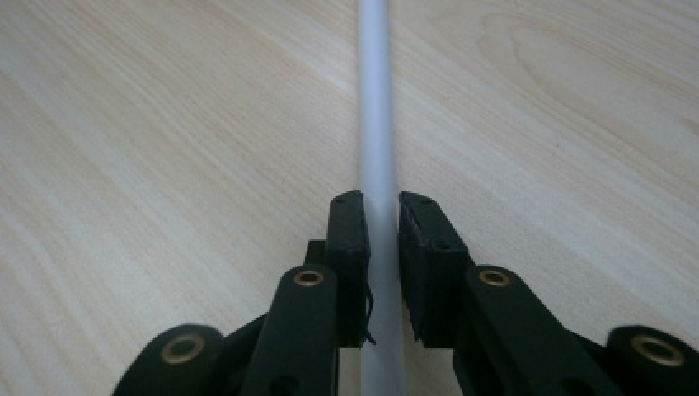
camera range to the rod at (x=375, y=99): 12.7cm
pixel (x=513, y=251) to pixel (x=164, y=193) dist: 11.7cm
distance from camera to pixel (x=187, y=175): 12.5cm
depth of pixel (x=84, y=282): 11.2cm
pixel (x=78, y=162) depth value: 12.9cm
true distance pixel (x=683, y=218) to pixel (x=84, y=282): 19.2cm
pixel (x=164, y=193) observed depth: 12.3cm
